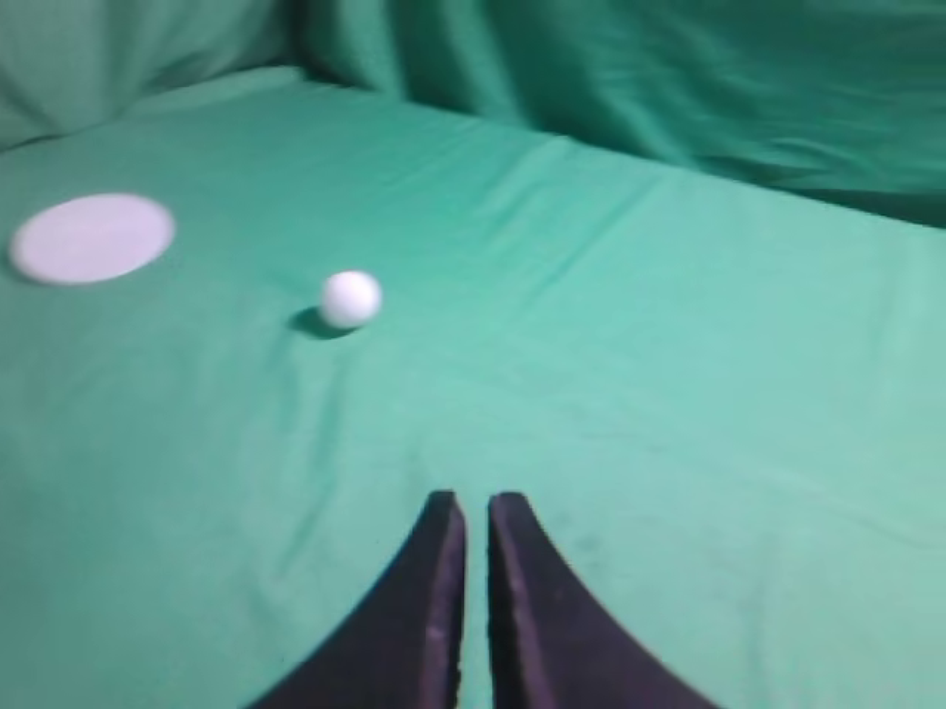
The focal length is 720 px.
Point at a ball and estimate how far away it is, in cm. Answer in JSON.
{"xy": [351, 300], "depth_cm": 50.0}
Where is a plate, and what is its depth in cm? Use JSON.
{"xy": [93, 238], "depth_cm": 61.7}
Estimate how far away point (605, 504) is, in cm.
39.5
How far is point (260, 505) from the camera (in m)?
0.397
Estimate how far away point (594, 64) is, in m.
0.755
